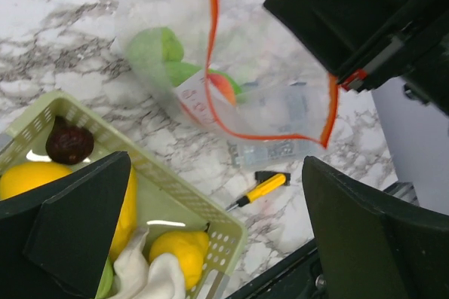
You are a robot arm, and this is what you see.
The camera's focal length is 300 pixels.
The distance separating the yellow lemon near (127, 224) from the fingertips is 9.6 inches.
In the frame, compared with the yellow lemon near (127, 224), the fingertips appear higher.
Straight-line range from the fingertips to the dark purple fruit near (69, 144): 9.7 inches.
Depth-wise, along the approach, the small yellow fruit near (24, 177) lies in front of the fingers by 2.7 inches.
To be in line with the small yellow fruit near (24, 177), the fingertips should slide 7.8 inches left.
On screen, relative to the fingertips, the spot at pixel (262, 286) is lower.
